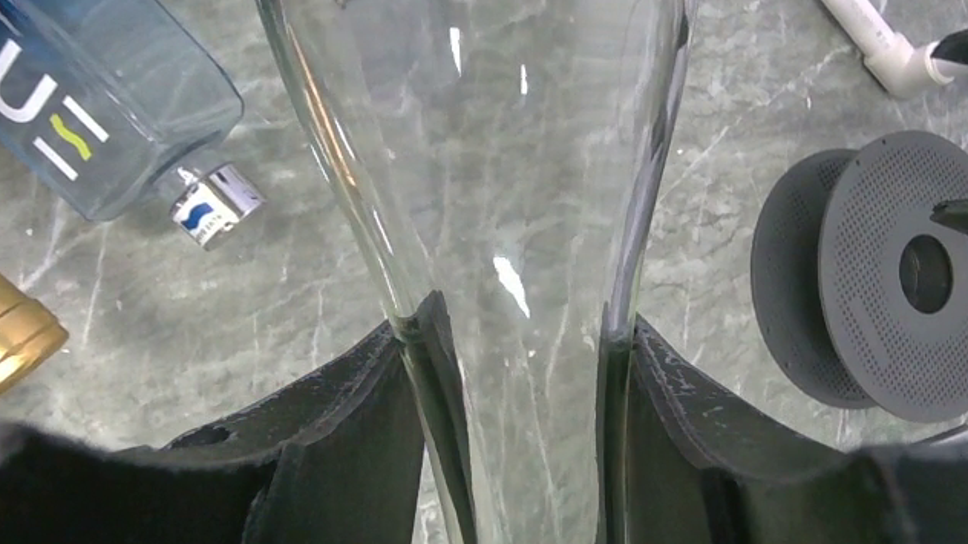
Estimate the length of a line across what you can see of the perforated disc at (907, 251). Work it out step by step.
Real size: about 19.5 cm
Endpoints: (874, 142), (958, 415)
Size in the image = sqrt((958 - 874)^2 + (415 - 142)^2) = 286 px
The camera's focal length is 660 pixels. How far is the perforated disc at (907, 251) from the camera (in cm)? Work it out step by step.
Depth = focal length * real size / size in the image = 660 * 19.5 / 286 = 45.0 cm
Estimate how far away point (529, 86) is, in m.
0.128
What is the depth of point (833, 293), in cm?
41.0
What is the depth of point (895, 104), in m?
0.545
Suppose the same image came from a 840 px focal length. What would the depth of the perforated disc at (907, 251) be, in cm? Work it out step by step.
Depth = focal length * real size / size in the image = 840 * 19.5 / 286 = 57.3 cm
